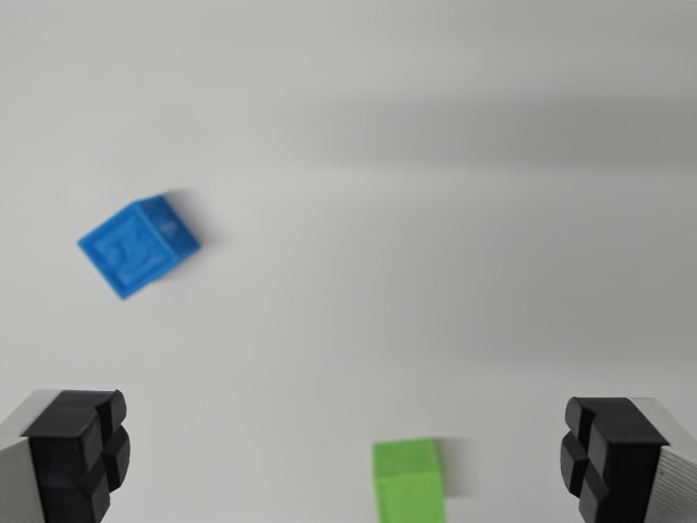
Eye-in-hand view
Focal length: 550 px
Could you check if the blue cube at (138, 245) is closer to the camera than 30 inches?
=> Yes
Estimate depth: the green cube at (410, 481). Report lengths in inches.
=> 17.3 inches
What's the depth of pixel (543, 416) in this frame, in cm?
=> 47.2 centimetres
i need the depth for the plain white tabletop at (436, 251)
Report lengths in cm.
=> 44.9 centimetres
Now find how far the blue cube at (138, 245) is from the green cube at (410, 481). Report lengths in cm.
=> 27.6 centimetres
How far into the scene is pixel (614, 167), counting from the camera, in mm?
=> 431 millimetres
